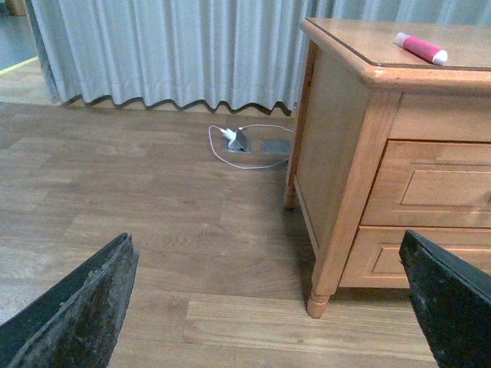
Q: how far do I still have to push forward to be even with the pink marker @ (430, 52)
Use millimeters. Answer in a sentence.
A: To be level with the pink marker @ (430, 52), the gripper must still advance 320 millimeters.
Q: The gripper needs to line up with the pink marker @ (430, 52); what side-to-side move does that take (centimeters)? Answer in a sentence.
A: Measured sideways from the fingers, the position of the pink marker @ (430, 52) is 22.2 centimeters to the right.
